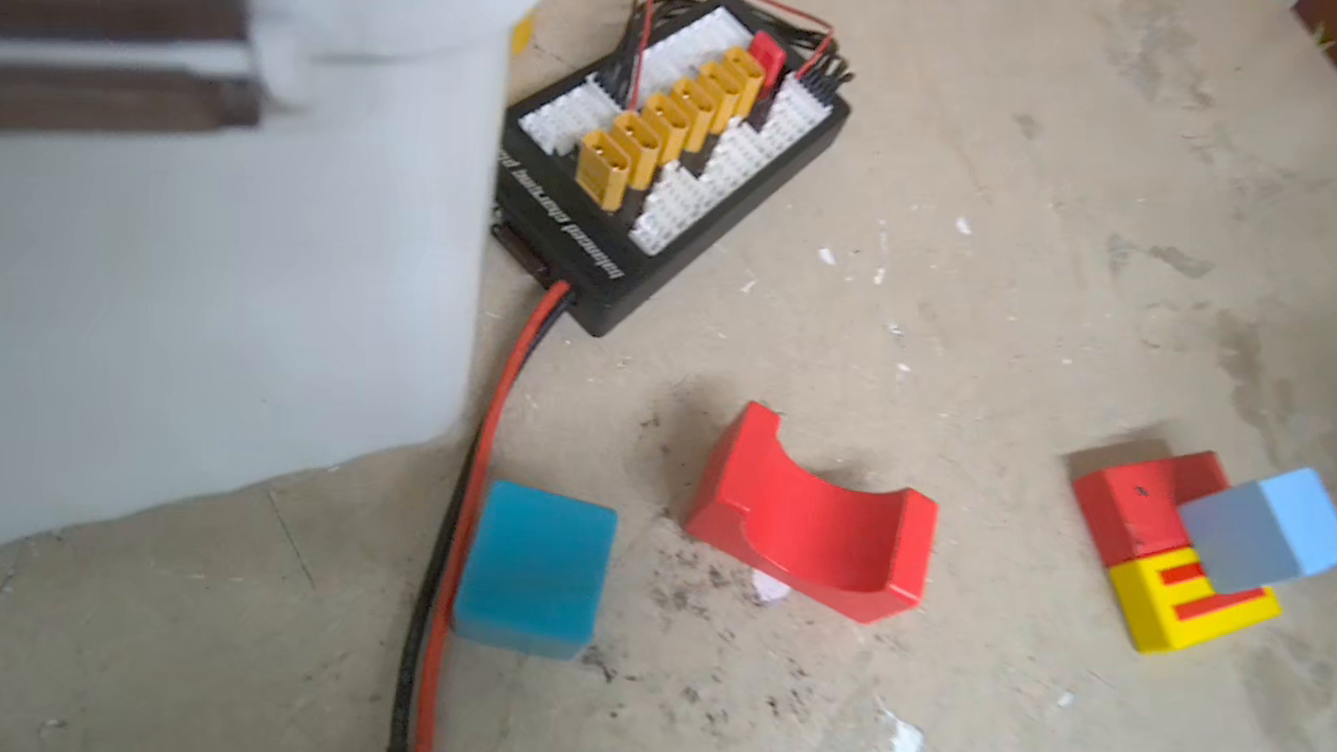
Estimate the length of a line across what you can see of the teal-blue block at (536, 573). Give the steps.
Physical size ≈ 2.9 cm
Edge pixels: (468, 555), (601, 590)
Size in the image = sqrt((601 - 468)^2 + (590 - 555)^2) = 138 px
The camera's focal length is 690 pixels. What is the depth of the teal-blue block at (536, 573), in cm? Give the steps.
Depth = focal length * physical size / size in the image = 690 * 2.9 / 138 = 14.5 cm
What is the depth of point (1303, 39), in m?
0.490
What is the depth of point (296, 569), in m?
0.162
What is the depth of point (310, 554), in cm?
16.4
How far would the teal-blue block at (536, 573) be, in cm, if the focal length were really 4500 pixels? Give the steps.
Depth = focal length * physical size / size in the image = 4500 * 2.9 / 138 = 94.6 cm
